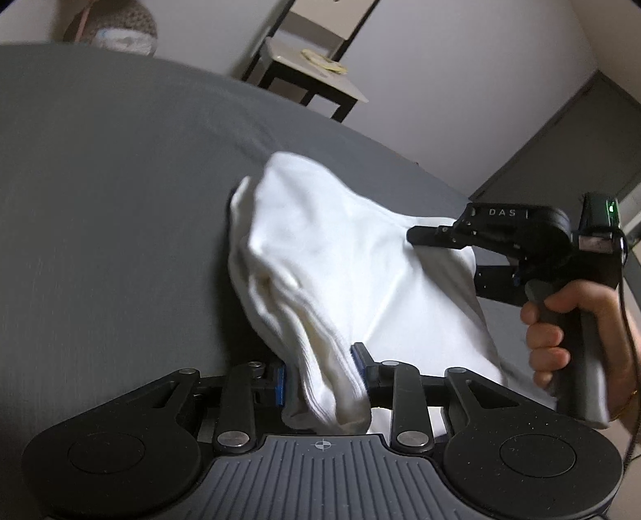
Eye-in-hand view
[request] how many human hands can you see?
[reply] There is one hand visible, at the right.
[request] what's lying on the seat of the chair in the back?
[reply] A small yellowish item is lying on the chair seat.
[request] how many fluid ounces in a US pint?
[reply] 16 US fluid ounces
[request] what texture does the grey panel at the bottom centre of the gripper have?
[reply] It has parallel raised ridges running along it.
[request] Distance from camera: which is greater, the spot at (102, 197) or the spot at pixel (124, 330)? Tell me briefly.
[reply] My answer is the spot at (102, 197).
